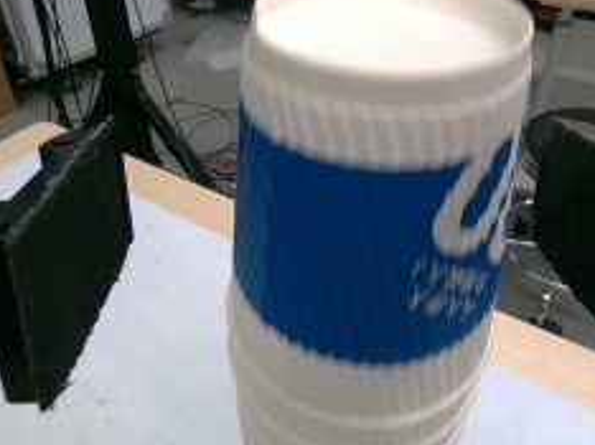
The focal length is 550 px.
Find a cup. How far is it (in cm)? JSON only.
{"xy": [387, 49], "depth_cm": 10.9}
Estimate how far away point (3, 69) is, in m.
2.02
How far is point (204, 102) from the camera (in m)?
2.19
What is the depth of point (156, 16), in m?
2.56
